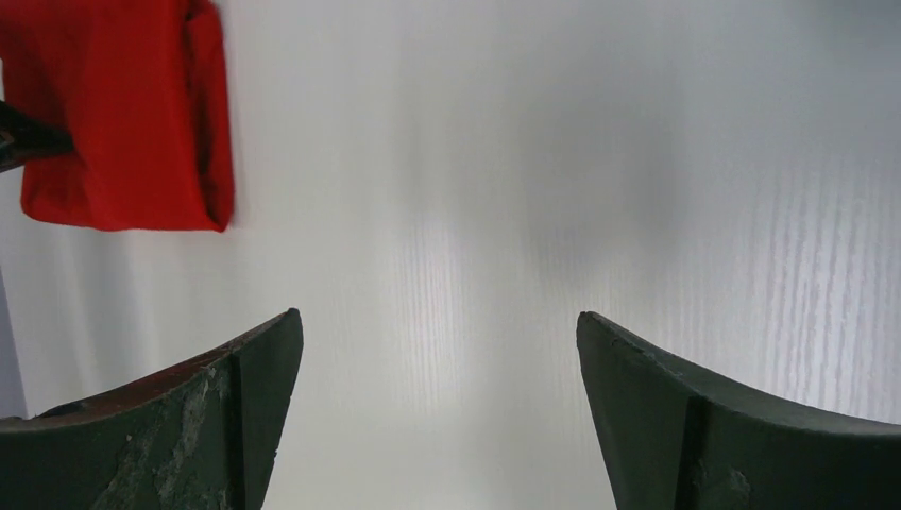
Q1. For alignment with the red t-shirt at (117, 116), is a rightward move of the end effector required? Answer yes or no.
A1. No.

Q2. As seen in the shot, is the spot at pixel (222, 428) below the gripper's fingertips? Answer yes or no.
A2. Yes.

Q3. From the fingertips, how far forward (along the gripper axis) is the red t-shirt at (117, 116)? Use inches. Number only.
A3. 10

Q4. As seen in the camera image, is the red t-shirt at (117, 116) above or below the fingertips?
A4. Above.

